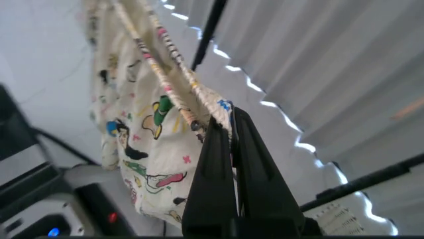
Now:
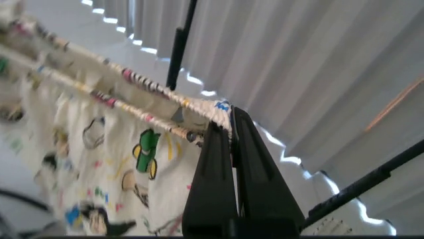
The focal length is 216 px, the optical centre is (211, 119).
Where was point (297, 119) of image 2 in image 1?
[319, 107]
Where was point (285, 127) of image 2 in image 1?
[304, 114]
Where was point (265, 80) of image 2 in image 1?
[294, 63]
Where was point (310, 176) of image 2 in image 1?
[321, 165]
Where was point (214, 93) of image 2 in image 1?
[239, 69]
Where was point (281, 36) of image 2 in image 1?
[318, 17]
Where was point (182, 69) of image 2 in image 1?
[212, 40]
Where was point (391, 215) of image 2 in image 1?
[396, 215]
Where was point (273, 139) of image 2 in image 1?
[291, 123]
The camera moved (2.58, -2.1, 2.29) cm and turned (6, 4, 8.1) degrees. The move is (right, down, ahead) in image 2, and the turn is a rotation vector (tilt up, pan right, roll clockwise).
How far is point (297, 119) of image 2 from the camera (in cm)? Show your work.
Same point in image 1: (319, 107)
Lens distortion: small
Corrected for the turn = (319, 107) rotated by (-6, -4, -8.1) degrees = (299, 116)
Parallax in y = 116 − 119 = -3 px, too small to triangulate
Depth ≈ 142.2 cm
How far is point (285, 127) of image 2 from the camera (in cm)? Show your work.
Same point in image 1: (304, 114)
Lens distortion: small
Corrected for the turn = (304, 114) rotated by (-6, -4, -8.1) degrees = (287, 125)
Parallax in x = 287 − 285 = 2 px, too small to triangulate
Depth ≈ 151.9 cm
